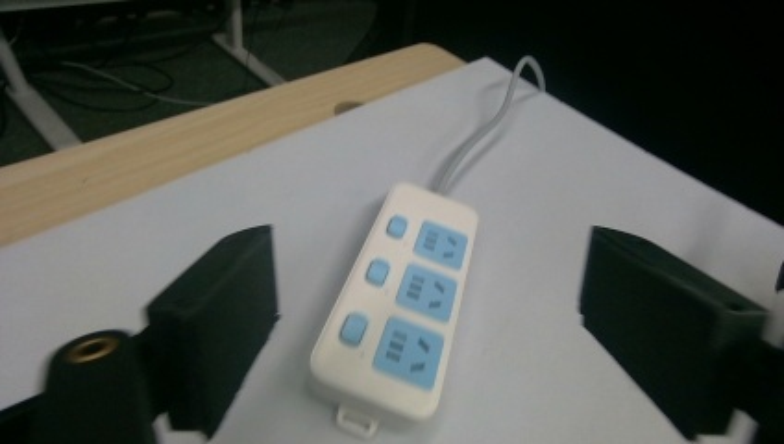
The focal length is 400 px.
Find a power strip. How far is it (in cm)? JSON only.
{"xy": [398, 306], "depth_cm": 23.8}
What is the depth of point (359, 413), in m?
0.21
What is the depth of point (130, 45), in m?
1.59
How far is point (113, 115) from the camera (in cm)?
133.8
